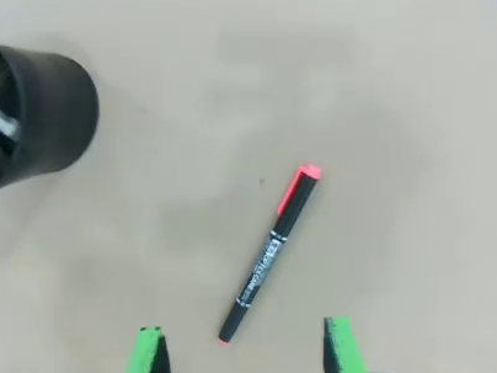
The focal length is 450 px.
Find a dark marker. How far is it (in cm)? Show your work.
Location: (270, 256)
Endpoints: (220, 338), (313, 165)
Apparent size = sqrt((313 - 220)**2 + (338 - 165)**2) = 196 px
Real size ~ 13.0 cm
Depth = focal length * real size / apparent size = 450 * 13.0 / 196 = 29.8 cm
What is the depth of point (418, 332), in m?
0.30
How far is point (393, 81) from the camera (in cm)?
25.3
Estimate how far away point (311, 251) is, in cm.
28.5
